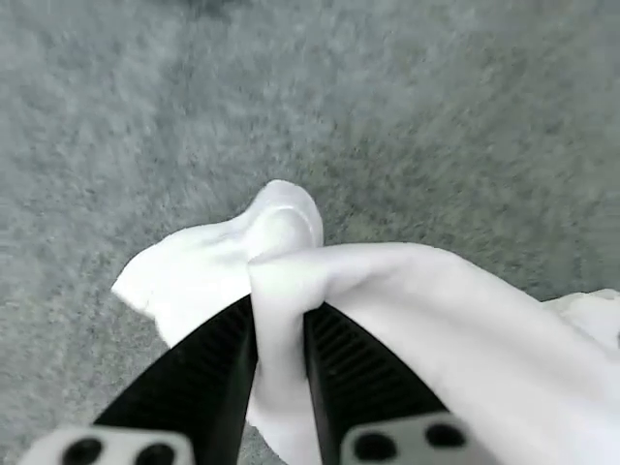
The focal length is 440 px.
The spot at (309, 135) is how far from the camera (millimetres)? No need to be exact. Leave out the unit. -> 226
Estimate depth: the spot at (559, 249). Report lengths in millimetres. No need to be exact. Leave out the unit. -> 243
From this vantage point, how far off is the spot at (499, 116) (millimetres)? No need to be exact. Leave out the unit. -> 231
distance camera the spot at (23, 200)
Report lengths in millimetres. No need to be exact. Leave out the unit. -> 224
Report the point-to-point distance between the spot at (309, 135) and the spot at (435, 17). Report lengths in millimetres. No need to be exact. Leave out the unit. -> 85
distance from camera to the spot at (435, 17) (millimetres)? No need to be exact. Leave out the unit. -> 222
